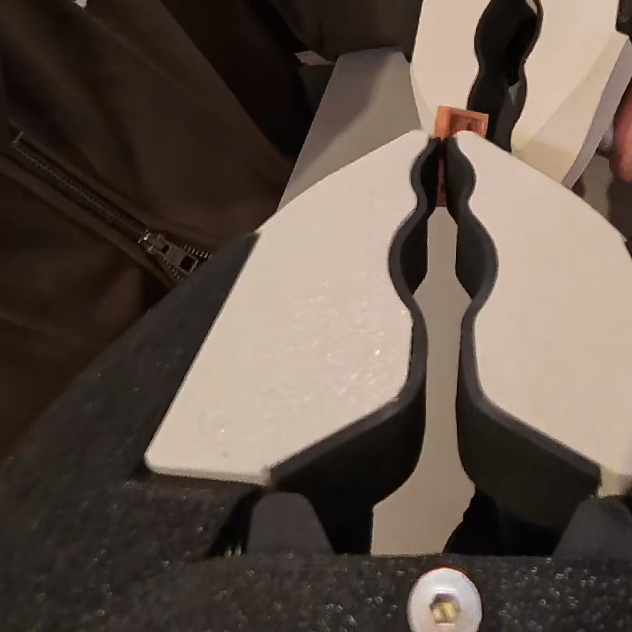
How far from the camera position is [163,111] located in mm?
341

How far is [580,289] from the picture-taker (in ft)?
0.270

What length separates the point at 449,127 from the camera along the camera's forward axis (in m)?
0.142

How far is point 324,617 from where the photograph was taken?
0.186 ft

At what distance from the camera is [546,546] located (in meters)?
0.203

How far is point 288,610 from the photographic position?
0.189 feet

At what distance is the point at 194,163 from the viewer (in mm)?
356

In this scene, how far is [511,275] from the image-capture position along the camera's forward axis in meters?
0.086

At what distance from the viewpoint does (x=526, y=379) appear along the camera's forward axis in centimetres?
7.4

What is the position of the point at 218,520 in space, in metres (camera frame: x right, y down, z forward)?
(-0.008, 0.018, 0.068)
